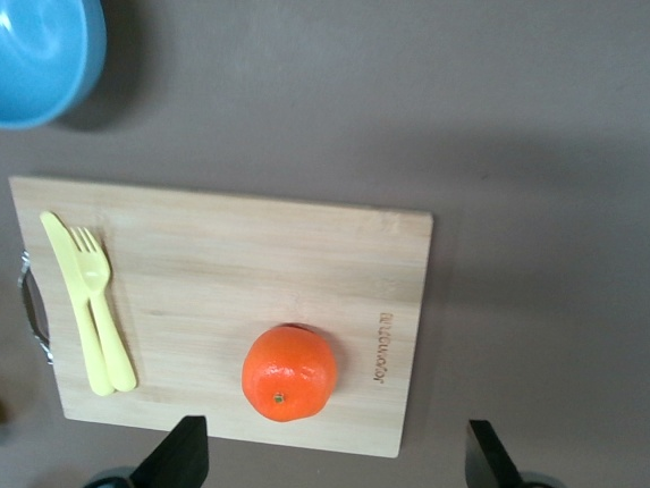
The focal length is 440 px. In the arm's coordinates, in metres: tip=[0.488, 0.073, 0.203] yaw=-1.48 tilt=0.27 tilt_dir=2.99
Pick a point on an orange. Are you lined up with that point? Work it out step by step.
Orange: at (289, 366)
Going straight down, the gripper lands at: (368, 268)
Error right in the image ≈ -0.058 m
Error up in the image ≈ -0.061 m
Image right, in the arm's axes = (cos(yaw), sin(yaw)) = (cos(-1.48), sin(-1.48)) = (0.091, -0.996)
Image up, in the arm's axes = (-sin(yaw), cos(yaw)) = (0.996, 0.091)
Move = error right · image right + error up · image up = -0.058 · (0.091, -0.996) + (-0.061) · (0.996, 0.091) = (-0.066, 0.052) m
Goal = tip + move = (0.488, 0.073) + (-0.066, 0.052) = (0.422, 0.125) m
Distance to move = √((-0.066)² + 0.052²) = 0.084 m
Lined up (within 0.02 m)? 0.084 ≥ 0.02, so no
